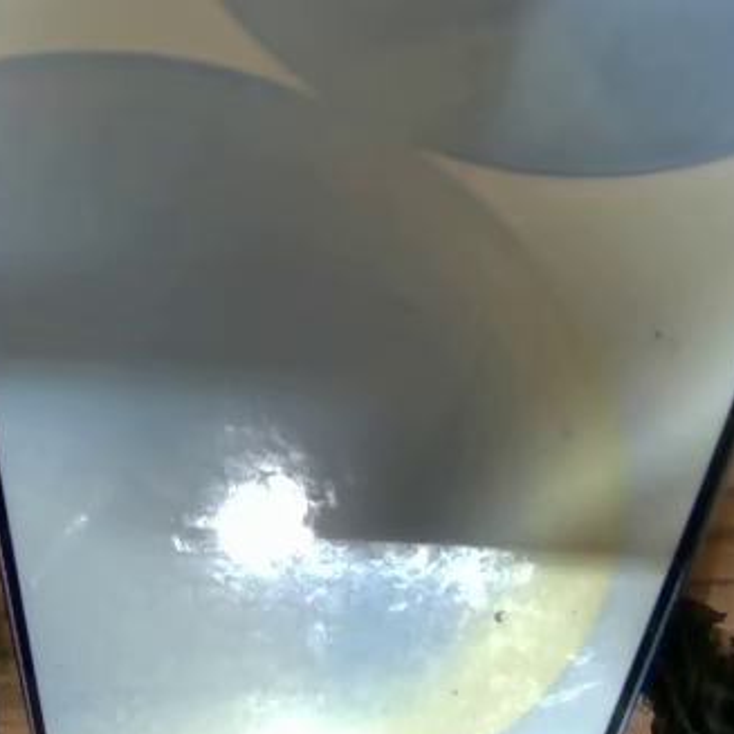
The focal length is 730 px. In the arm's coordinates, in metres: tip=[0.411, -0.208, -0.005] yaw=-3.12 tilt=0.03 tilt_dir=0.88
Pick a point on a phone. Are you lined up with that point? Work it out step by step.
Phone: at (362, 337)
Where the gripper would land: (291, 663)
Gap right in the image ~ 0.007 m
Gap up in the image ~ 0.047 m
Image right, in the arm's axes = (cos(yaw), sin(yaw)) = (cos(-3.12), sin(-3.12)) = (-1.000, -0.022)
Image up, in the arm's axes = (-sin(yaw), cos(yaw)) = (0.022, -1.000)
Move = gap right * image right + gap up * image up = 0.007 * (-1.000, -0.022) + 0.047 * (0.022, -1.000) = (-0.006, -0.047) m
Goal = tip + move = (0.411, -0.208) + (-0.006, -0.047) = (0.405, -0.255) m
Length of the move = sqrt((-0.006)**2 + (-0.047)**2) = 0.047 m
Lined up (within 0.02 m)? 0.047 >= 0.02, so no
